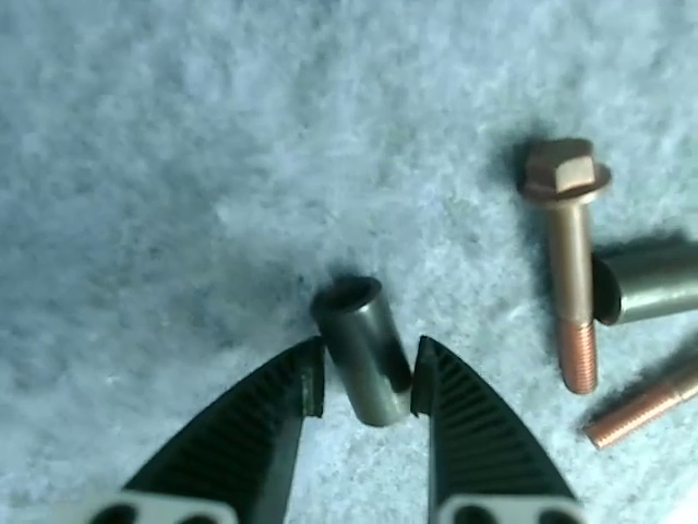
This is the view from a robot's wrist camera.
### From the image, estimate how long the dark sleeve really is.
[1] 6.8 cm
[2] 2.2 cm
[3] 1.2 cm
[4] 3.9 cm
4

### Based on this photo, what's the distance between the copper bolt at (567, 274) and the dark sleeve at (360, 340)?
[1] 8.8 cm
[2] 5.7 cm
2

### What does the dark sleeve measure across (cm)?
1.7 cm.

